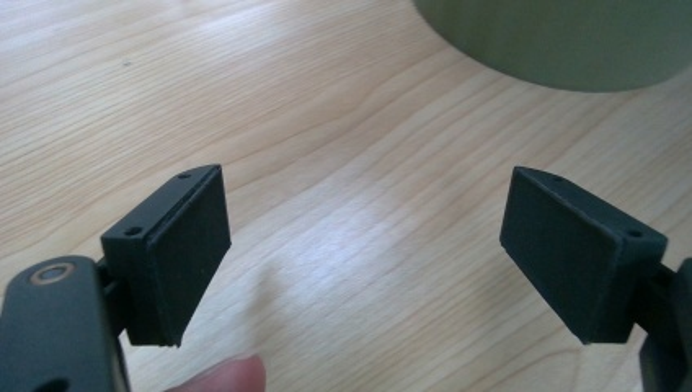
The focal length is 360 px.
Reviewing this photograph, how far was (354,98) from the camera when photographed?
163 millimetres

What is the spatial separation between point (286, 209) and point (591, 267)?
9.9cm

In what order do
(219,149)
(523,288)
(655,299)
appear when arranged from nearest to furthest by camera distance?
(655,299)
(523,288)
(219,149)

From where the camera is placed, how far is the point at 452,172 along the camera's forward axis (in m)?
0.145

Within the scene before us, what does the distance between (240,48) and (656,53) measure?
0.185 meters

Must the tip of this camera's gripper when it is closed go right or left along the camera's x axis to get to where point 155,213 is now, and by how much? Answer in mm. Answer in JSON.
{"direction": "left", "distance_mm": 44}

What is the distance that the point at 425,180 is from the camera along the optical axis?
0.470 feet

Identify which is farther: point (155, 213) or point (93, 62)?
point (93, 62)

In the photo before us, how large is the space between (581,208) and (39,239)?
0.176m

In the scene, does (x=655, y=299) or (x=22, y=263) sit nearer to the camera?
(x=655, y=299)

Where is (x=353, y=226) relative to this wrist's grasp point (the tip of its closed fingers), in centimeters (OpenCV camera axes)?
(-0.2, 1.6, 2.7)

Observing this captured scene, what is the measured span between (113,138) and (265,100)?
0.067m

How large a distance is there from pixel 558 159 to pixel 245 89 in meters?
0.142

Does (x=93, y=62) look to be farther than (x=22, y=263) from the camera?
Yes

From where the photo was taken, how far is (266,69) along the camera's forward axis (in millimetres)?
171

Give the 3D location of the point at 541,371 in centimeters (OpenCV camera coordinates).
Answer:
(6.2, 5.6, 11.2)

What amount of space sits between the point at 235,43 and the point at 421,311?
15.4cm

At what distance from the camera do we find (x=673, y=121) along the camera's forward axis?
0.517 ft

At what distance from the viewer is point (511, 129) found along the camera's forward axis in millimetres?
155

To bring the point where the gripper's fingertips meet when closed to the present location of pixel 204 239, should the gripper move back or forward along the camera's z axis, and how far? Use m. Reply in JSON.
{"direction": "back", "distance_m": 0.020}

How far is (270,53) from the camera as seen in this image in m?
0.176

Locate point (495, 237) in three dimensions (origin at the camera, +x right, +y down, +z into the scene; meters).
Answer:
(0.056, 0.016, 0.133)

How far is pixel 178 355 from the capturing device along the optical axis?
11.4cm

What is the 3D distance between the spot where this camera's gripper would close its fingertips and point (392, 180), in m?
0.038

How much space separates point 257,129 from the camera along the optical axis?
15.5 cm

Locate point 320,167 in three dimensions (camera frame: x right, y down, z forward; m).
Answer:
(-0.010, -0.012, 0.146)

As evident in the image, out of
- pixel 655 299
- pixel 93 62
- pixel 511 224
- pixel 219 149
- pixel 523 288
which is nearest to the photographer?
pixel 655 299
